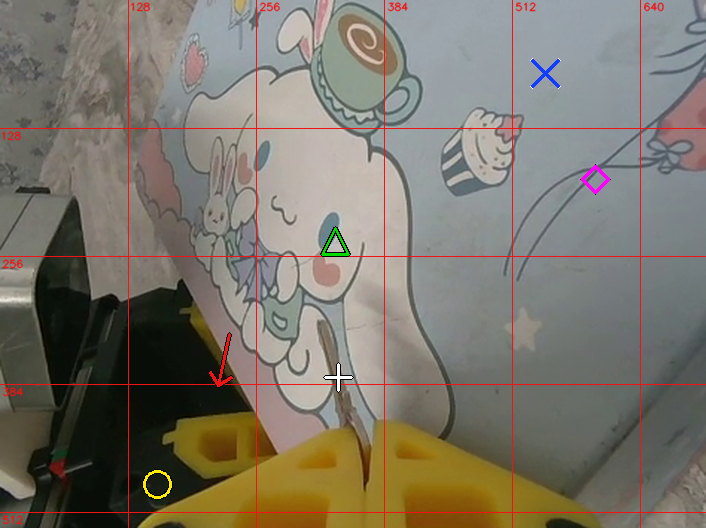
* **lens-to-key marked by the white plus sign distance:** 11.4 cm
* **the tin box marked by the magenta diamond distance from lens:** 8.3 cm
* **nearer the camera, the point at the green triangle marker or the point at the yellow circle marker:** The point at the green triangle marker
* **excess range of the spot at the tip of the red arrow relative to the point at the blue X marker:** 9.5 cm
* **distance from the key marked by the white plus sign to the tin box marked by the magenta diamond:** 5.9 cm
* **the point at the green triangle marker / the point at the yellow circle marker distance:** 7.6 cm
